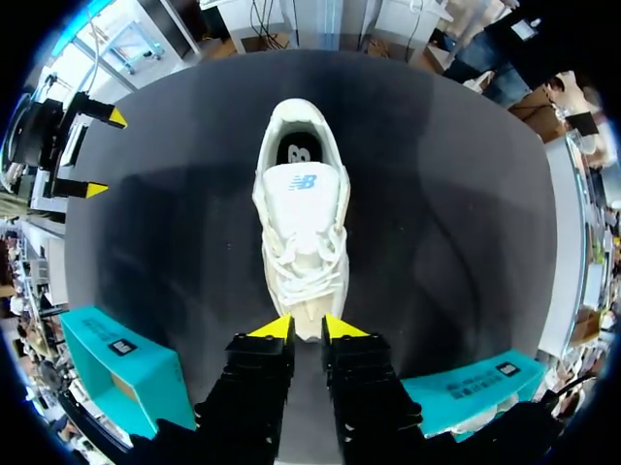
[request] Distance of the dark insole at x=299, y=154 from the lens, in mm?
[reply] 239 mm
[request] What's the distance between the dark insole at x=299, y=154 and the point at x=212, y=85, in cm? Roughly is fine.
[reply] 30 cm
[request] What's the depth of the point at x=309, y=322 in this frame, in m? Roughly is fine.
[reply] 0.22 m
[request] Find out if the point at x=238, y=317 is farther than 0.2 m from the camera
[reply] Yes
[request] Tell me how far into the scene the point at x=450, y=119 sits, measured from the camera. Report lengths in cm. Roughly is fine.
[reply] 29 cm
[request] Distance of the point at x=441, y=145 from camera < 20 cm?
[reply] No
